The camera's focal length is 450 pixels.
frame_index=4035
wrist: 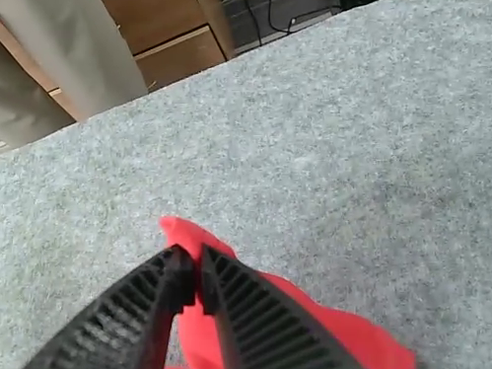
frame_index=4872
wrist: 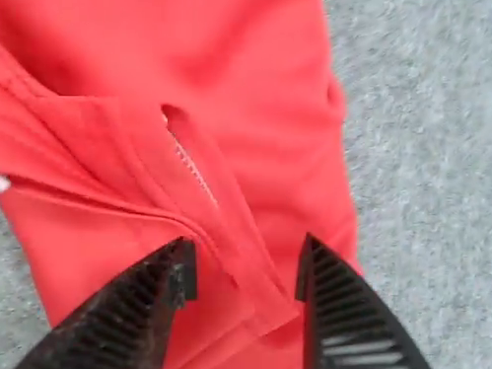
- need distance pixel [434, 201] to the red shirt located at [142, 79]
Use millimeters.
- Approximately 160 mm
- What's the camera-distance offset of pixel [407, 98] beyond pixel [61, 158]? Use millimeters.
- Approximately 69 mm
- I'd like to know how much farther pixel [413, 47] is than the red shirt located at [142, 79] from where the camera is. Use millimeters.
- Approximately 62 mm
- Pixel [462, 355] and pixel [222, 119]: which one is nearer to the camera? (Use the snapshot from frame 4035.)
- Pixel [462, 355]
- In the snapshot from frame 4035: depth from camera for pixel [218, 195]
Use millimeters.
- Approximately 309 mm
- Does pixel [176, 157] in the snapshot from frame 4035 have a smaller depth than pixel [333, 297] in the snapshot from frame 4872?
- No
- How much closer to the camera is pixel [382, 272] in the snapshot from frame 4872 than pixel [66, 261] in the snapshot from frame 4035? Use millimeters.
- 126 mm
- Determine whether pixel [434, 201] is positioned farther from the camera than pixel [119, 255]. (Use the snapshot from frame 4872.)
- Yes
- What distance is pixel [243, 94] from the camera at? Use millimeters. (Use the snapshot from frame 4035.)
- Approximately 328 mm
